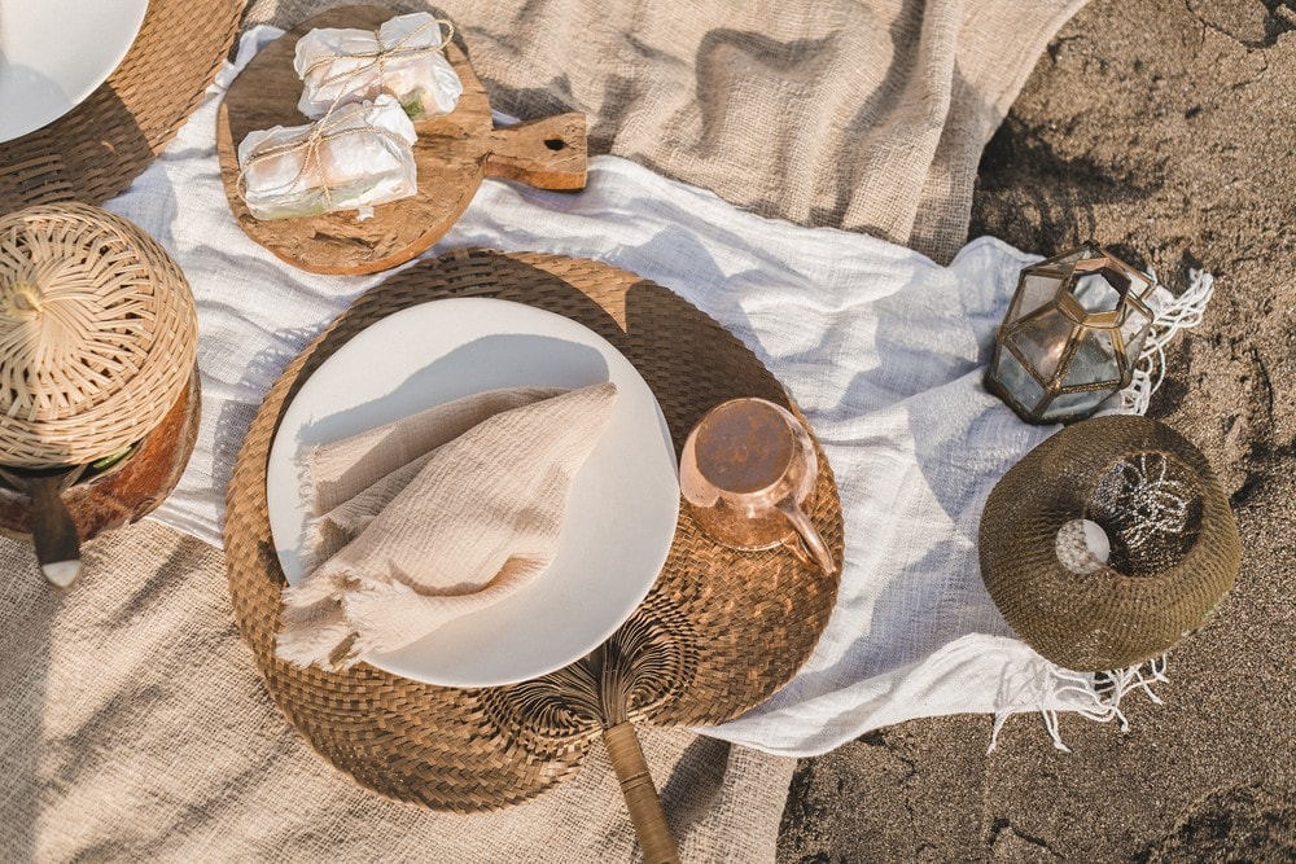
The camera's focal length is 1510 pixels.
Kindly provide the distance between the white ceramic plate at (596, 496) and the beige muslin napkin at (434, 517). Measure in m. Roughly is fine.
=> 0.12
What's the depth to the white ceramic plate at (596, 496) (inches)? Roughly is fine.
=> 39
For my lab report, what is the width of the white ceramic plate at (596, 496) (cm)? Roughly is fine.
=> 26
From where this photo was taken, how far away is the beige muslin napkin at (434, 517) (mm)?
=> 941
